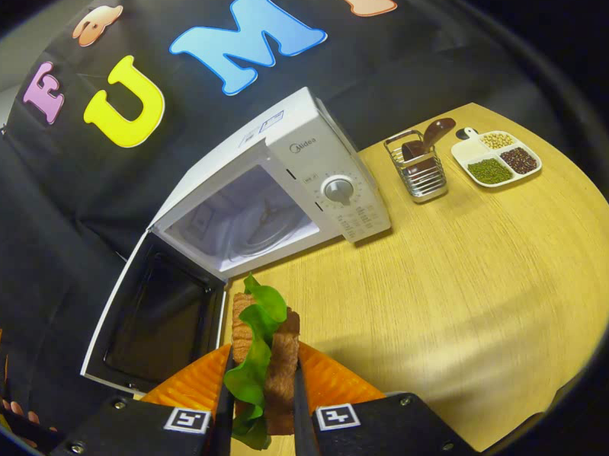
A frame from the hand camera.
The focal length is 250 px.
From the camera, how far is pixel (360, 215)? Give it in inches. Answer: 14.4
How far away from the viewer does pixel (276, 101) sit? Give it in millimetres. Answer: 565
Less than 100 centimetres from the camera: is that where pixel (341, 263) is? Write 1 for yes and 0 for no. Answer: 1
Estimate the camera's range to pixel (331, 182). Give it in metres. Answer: 0.321
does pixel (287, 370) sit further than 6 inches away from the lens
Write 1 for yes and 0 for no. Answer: 0
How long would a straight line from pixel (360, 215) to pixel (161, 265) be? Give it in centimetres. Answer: 36.4
